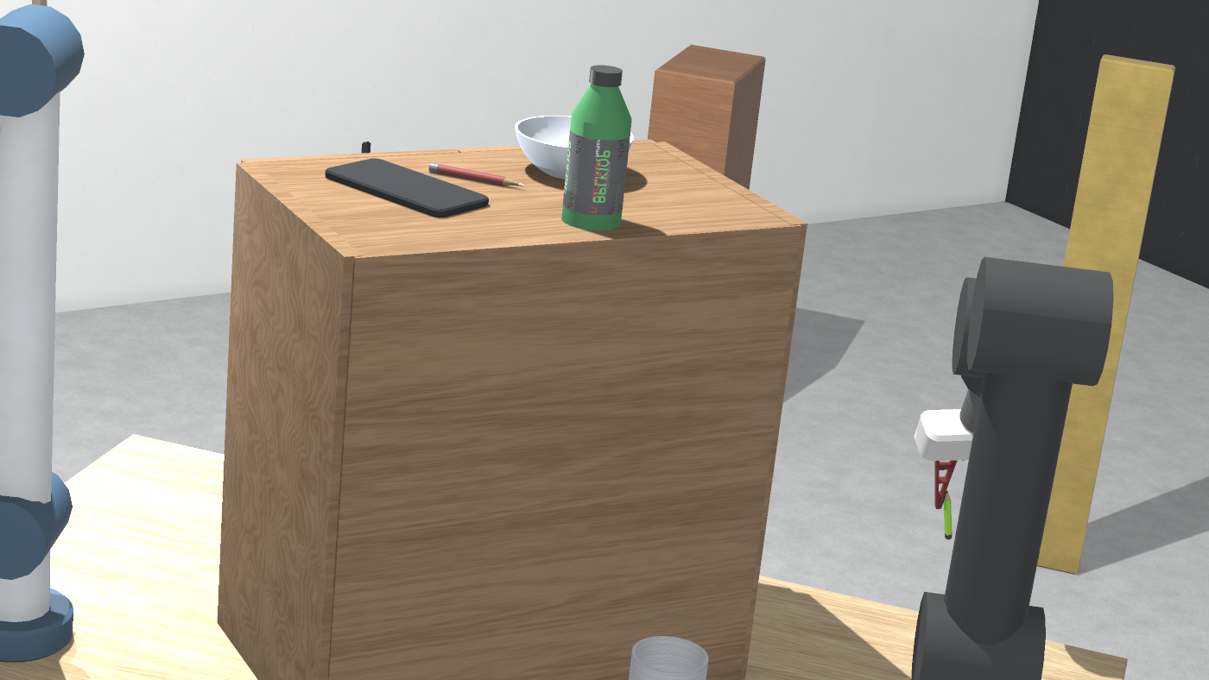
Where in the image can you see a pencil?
[947, 517]

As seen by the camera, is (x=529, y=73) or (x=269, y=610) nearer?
(x=269, y=610)

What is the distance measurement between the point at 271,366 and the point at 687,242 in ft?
1.360

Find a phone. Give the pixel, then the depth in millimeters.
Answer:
(407, 187), 2127 millimeters

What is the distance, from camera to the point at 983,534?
2.100 m

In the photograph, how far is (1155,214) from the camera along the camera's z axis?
20.305ft

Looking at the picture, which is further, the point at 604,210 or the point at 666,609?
the point at 666,609

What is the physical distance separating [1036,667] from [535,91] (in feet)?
11.868

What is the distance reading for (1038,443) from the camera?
2.055 m

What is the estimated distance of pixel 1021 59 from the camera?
21.325 ft

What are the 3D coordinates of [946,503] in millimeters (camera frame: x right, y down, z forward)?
(395, 189, 2582)

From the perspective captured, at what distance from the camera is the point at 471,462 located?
208.2 centimetres

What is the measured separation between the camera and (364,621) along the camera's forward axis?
2.089 meters

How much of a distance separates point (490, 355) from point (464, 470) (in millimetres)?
116

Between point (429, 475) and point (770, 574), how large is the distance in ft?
7.128

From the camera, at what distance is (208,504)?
8.579ft

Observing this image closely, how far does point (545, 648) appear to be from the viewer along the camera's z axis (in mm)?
2203

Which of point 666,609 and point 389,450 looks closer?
point 389,450

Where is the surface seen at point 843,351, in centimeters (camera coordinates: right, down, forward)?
(56.9, 2.8, 532.1)
